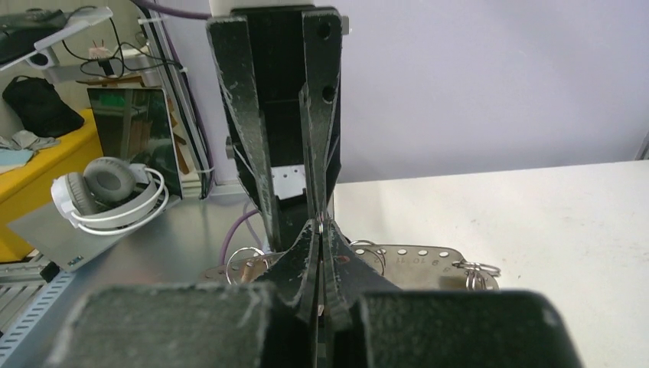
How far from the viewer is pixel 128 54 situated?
0.61 m

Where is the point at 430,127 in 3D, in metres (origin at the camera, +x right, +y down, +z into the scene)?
(0.233, -0.130, 0.727)

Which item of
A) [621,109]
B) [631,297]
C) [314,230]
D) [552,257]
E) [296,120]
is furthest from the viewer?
[621,109]

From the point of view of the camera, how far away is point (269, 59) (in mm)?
185

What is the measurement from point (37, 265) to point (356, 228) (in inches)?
22.44

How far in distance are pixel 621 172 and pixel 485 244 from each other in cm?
39.2

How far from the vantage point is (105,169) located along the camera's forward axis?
0.70 meters

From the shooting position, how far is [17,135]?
2.18m

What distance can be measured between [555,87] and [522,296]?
2.681ft

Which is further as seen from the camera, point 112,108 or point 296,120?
point 112,108

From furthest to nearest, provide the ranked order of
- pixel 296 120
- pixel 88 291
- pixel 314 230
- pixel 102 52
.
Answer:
pixel 102 52
pixel 88 291
pixel 296 120
pixel 314 230

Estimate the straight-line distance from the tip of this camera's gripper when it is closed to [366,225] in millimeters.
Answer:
475

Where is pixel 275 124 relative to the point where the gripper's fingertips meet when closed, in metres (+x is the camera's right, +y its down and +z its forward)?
(-0.030, -0.057, 0.058)

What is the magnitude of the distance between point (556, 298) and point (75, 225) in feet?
2.69

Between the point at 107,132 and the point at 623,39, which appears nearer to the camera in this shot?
the point at 623,39

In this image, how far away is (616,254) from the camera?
0.50 metres

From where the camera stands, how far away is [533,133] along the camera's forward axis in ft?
2.40

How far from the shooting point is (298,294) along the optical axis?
7.0 centimetres

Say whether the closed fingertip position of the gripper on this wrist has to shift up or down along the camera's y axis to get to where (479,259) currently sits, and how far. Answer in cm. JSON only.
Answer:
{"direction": "down", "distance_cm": 9.7}

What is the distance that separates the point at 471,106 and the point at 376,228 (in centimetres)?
34.2

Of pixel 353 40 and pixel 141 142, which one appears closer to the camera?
pixel 353 40

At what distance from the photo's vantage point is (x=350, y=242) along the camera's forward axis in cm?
57.8

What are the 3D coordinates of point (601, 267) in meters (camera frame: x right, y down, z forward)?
(0.409, 0.118, 0.483)

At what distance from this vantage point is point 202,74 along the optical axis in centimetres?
65.6

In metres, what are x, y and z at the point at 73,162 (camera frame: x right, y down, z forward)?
(-1.659, -0.163, 2.161)

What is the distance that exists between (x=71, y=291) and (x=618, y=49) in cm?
109.0

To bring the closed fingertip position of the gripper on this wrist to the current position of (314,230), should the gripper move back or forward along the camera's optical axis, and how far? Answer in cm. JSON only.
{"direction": "back", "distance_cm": 2.4}
